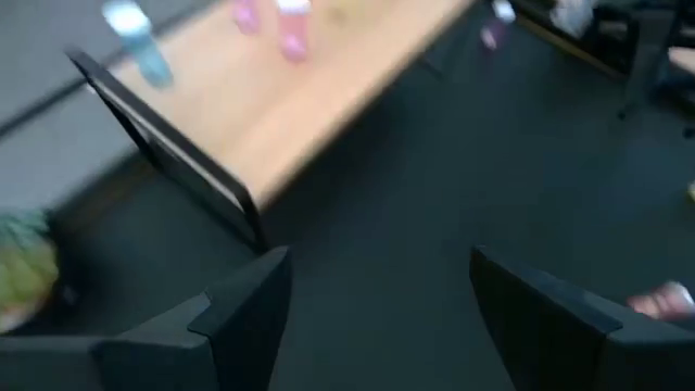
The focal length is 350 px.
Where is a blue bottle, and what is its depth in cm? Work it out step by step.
Pixel: (124, 15)
Endpoints: (127, 50), (152, 34)
Span in pixels = sqrt((152 - 127)^2 + (50 - 34)^2) = 30 px
Physical span ≈ 2.4 cm
Distance = focal length * physical span / span in pixels = 350 * 2.4 / 30 = 28.0 cm
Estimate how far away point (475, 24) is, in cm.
62.3
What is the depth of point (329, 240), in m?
0.433
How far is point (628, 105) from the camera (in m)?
0.277
